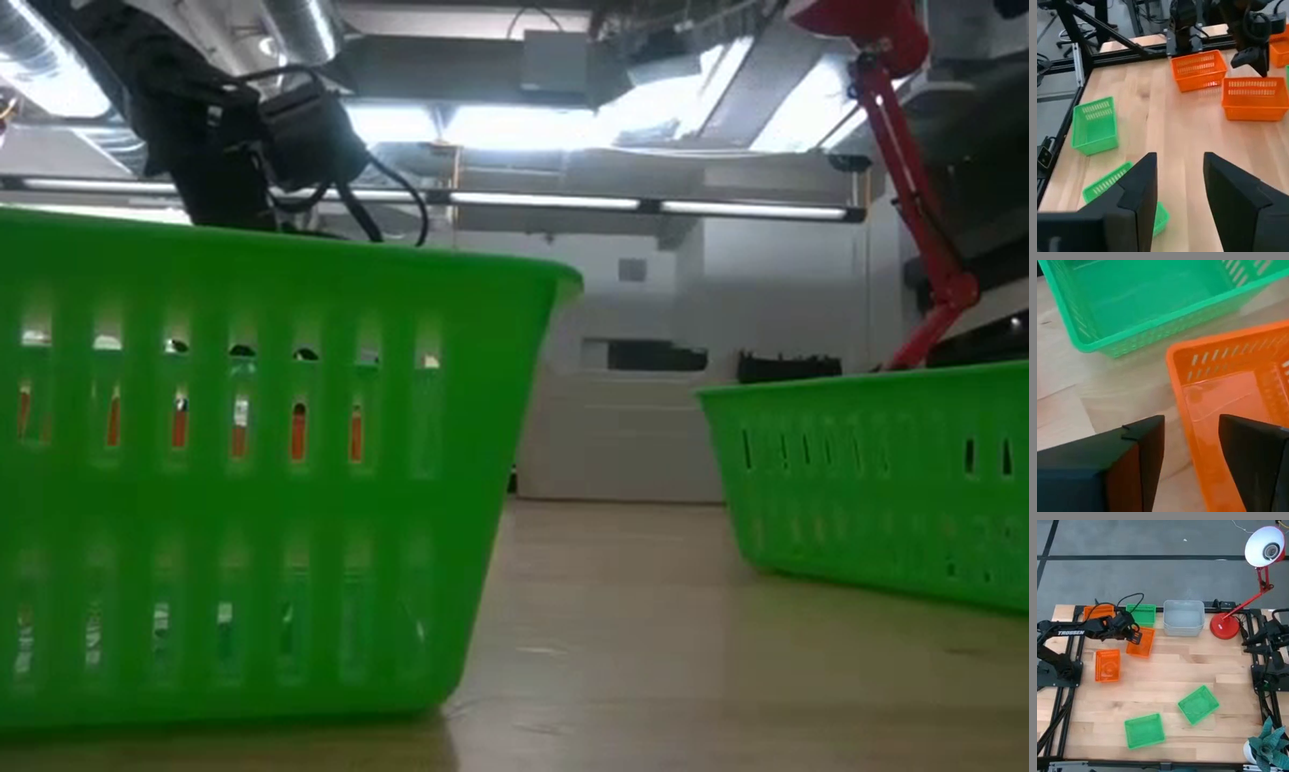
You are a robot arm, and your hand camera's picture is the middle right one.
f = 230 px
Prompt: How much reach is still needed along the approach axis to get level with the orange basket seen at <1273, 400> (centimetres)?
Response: roughly 7.6cm

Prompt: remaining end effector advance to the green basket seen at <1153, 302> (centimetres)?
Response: roughly 10.9cm

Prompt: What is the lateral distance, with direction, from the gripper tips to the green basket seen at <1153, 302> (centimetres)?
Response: left 2.4cm

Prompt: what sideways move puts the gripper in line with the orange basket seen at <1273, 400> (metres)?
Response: right 0.075m

